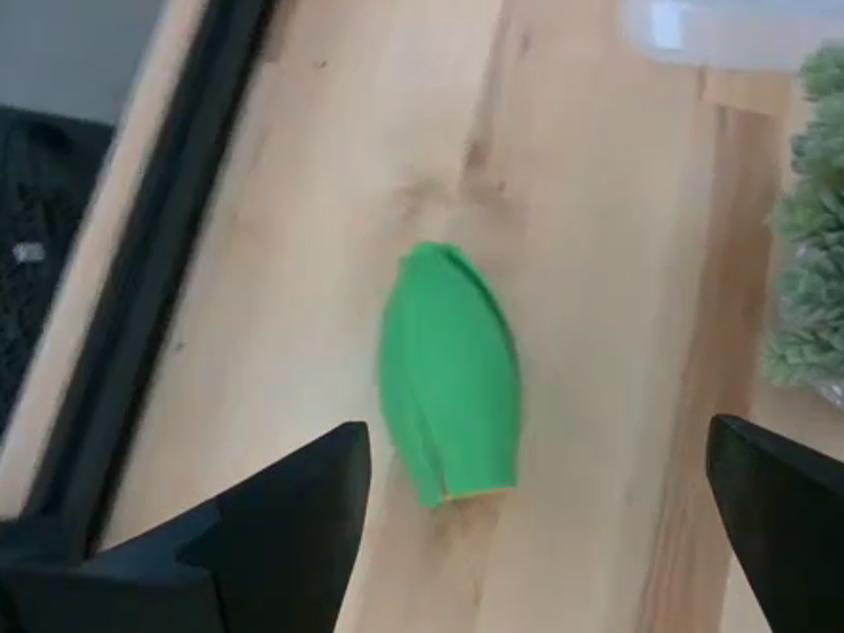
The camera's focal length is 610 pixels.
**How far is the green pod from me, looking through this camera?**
20.0 cm.

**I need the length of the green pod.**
8.8 cm.

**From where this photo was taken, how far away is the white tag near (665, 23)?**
27.3 cm.

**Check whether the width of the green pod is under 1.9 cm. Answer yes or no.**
No.

